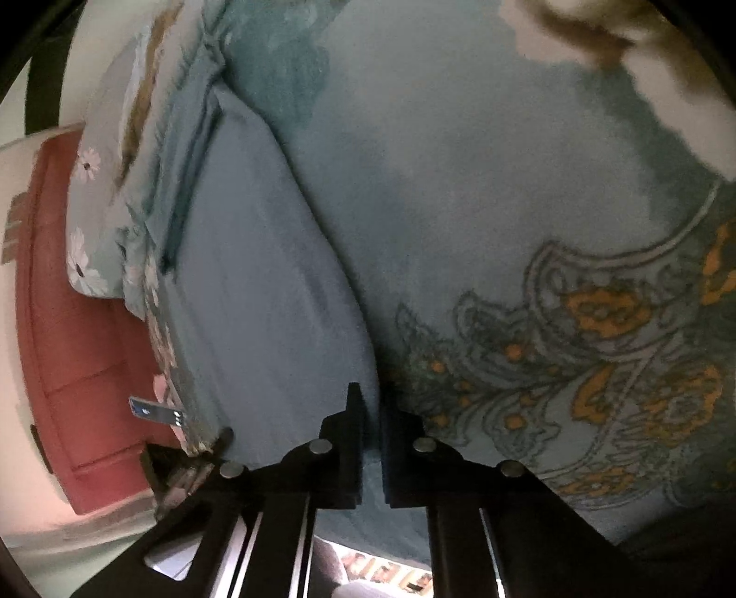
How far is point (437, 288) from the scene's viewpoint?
87 millimetres

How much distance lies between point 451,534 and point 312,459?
4.4 cm

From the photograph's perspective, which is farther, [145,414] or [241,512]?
[145,414]

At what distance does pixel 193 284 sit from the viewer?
271 mm

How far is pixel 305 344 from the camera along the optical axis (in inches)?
5.62

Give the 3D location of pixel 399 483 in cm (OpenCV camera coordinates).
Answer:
(0.8, 4.8, 6.2)

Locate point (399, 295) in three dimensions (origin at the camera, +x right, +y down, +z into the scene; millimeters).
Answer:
(11, -1, 98)

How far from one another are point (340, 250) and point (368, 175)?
0.033 m

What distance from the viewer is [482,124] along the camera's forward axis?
0.064 meters

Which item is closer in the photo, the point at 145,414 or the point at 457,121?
the point at 457,121

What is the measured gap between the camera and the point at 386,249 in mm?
97

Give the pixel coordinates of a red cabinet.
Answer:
(80, 393)

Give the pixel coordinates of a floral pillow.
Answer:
(103, 221)

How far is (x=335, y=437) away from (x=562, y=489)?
85 mm

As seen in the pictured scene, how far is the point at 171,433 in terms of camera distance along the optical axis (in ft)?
2.303

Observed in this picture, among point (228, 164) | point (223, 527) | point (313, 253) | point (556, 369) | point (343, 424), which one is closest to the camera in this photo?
point (223, 527)

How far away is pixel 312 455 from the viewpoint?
0.072 meters

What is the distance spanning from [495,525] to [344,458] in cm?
4.7

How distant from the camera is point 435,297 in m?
0.088
